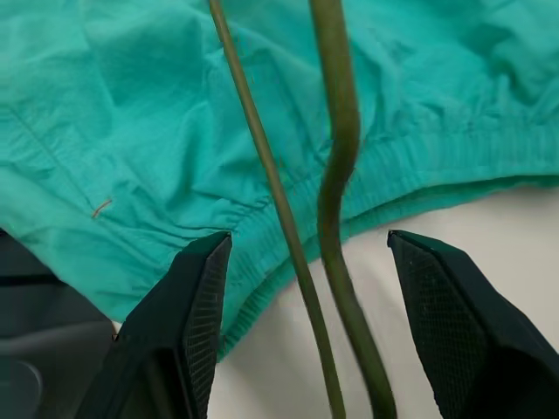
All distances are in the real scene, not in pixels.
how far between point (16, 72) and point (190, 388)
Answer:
about 17.5 centimeters
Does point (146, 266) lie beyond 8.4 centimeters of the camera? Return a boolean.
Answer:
true
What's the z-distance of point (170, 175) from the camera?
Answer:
about 13.9 centimeters
